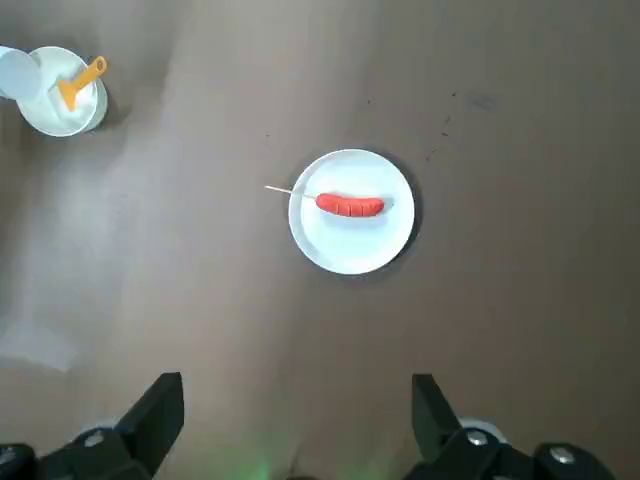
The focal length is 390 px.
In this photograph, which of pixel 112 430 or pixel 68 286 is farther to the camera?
pixel 68 286

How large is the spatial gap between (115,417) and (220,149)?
19.42 inches

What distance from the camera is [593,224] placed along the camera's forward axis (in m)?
0.57

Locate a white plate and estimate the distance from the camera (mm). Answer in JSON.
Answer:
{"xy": [350, 251], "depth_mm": 593}

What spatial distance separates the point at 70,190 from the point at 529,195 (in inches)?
27.60

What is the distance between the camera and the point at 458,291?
1.965 feet

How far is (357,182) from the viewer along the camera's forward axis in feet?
1.88

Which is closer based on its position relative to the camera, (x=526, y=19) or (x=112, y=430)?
(x=112, y=430)

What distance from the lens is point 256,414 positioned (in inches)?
25.54

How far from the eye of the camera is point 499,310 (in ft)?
1.97

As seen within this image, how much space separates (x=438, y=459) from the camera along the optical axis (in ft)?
0.28

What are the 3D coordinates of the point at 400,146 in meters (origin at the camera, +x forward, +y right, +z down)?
(0.567, 0.116, -0.140)

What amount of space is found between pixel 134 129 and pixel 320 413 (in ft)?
1.77

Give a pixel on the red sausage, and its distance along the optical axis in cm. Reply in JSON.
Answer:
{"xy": [350, 207], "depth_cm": 55.6}

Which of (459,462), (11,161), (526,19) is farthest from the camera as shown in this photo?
(11,161)

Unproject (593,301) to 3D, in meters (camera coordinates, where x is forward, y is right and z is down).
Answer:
(0.591, 0.419, 0.092)

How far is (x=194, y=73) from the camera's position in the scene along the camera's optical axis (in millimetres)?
563

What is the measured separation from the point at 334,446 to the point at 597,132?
0.64 m

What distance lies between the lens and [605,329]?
23.49 inches
